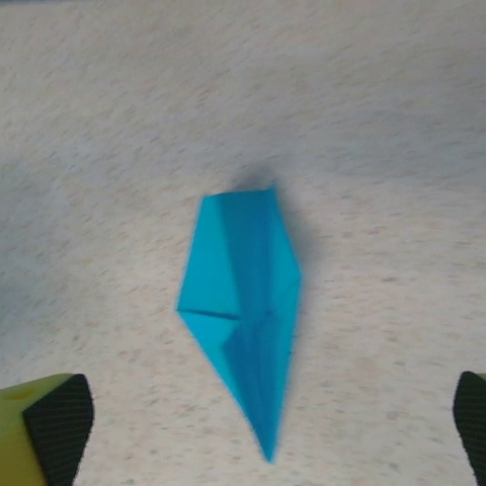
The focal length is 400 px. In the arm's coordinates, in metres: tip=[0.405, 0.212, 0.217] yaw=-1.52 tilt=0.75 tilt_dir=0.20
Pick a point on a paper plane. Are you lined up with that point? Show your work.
Paper plane: at (240, 291)
Where the gripper would land if it went straight down: (311, 372)
Error right in the picture ≈ -0.048 m
Error up in the picture ≈ 0.058 m
Picture right, in the arm's axes = (cos(yaw), sin(yaw)) = (cos(-1.52), sin(-1.52)) = (0.051, -0.999)
Picture up, in the arm's axes = (-sin(yaw), cos(yaw)) = (0.999, 0.051)
Move = error right * picture right + error up * picture up = -0.048 * (0.051, -0.999) + 0.058 * (0.999, 0.051) = (0.055, 0.051) m
Goal = tip + move = (0.405, 0.212) + (0.055, 0.051) = (0.460, 0.263) m
Distance to move = sqrt(0.055^2 + 0.051^2) = 0.075 m
Lined up (within 0.02 m)? 0.075 >= 0.02, so no
